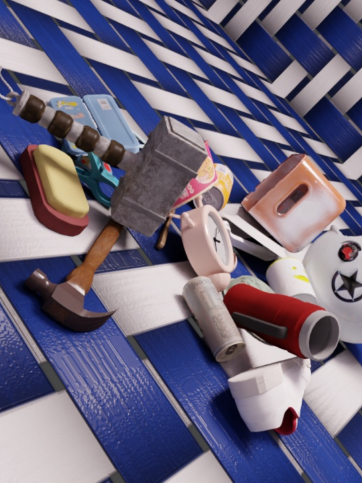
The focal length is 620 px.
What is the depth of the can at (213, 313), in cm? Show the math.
Opposite edges: (192, 278), (232, 358)
Actual size parallel to the image plane: about 14.3 cm
Size in pixels = sqrt((232 - 192)^2 + (358 - 278)^2) = 89 px
Depth = focal length * actual size / size in pixels = 620 * 14.3 / 89 = 99.6 cm
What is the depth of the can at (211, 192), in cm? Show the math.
Opposite edges: (220, 163), (209, 205)
Actual size parallel to the image plane: about 9.5 cm
Size in pixels = sqrt((220 - 209)^2 + (205 - 163)^2) = 43 px
Depth = focal length * actual size / size in pixels = 620 * 9.5 / 43 = 137.0 cm
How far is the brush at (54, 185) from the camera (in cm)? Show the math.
Opposite edges: (44, 144), (70, 236)
Actual size parallel to the image plane: about 14.6 cm
Size in pixels = sqrt((70 - 44)^2 + (236 - 144)^2) = 96 px
Depth = focal length * actual size / size in pixels = 620 * 14.6 / 96 = 94.3 cm
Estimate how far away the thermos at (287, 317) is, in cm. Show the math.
Opposite edges: (223, 300), (339, 339)
Actual size parallel to the image plane: about 19.7 cm
Size in pixels = sqrt((339 - 223)^2 + (339 - 300)^2) = 122 px
Depth = focal length * actual size / size in pixels = 620 * 19.7 / 122 = 100.1 cm
